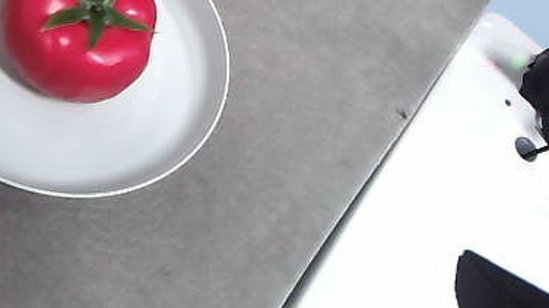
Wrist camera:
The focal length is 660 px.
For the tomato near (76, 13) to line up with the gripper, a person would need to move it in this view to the right.
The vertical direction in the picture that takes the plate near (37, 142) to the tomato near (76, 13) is up.
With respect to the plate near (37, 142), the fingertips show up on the right side of the frame.
